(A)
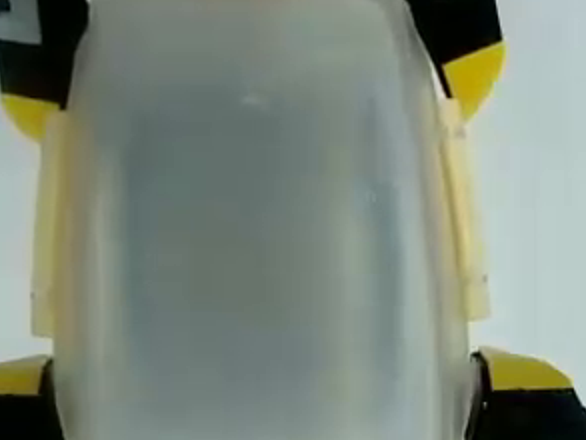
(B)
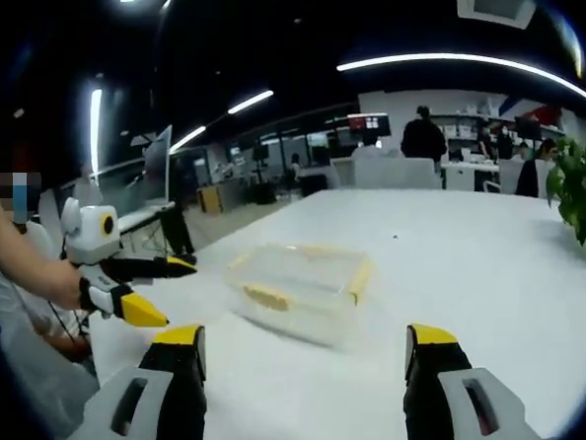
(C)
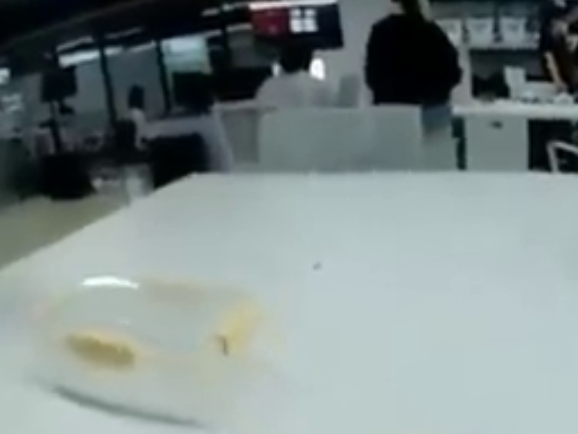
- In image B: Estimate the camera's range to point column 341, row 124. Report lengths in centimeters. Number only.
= 462.5
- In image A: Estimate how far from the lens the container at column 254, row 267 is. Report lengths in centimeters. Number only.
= 9.1
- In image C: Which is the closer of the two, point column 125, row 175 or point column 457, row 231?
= point column 457, row 231
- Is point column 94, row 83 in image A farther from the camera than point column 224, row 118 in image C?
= No.
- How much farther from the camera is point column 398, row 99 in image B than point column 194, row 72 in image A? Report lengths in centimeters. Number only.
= 408.3
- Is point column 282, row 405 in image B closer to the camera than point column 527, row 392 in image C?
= Yes.
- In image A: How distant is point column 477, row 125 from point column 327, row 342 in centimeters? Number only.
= 15.1
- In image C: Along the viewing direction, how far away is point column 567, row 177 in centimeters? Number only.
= 102.6
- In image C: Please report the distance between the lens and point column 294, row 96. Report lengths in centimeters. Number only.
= 248.6
